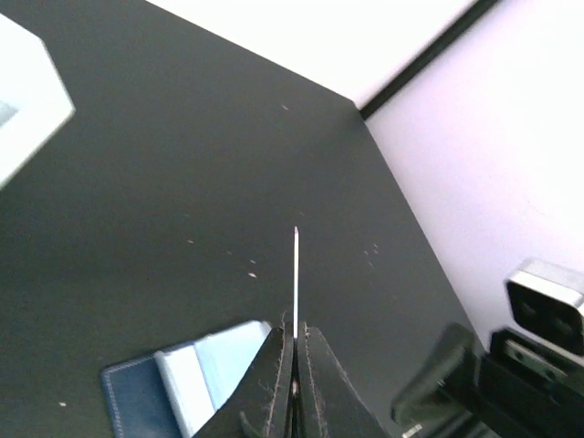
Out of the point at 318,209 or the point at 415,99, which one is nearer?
the point at 318,209

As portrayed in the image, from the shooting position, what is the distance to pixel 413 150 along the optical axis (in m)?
0.89

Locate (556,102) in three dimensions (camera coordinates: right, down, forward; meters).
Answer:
(0.506, -0.229, 0.679)

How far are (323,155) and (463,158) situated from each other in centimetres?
35.1

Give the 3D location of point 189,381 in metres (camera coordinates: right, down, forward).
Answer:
(-0.084, 0.130, 0.290)

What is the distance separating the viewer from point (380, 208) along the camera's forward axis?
701mm

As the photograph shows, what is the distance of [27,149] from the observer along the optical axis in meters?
0.28

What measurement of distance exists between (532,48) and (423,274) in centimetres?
50.8

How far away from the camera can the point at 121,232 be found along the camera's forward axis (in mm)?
331

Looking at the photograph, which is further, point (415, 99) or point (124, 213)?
point (415, 99)

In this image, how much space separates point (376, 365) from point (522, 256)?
0.44 metres

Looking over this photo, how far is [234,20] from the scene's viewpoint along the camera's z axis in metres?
0.65

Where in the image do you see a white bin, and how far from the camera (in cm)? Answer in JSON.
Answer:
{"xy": [24, 100], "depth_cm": 31.4}

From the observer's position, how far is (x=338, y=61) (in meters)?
0.82

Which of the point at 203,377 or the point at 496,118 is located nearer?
the point at 203,377

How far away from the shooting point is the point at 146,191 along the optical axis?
0.37m

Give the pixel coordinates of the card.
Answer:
[295,274]

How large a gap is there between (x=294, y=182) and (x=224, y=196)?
14.6cm

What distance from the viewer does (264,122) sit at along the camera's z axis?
0.59 meters
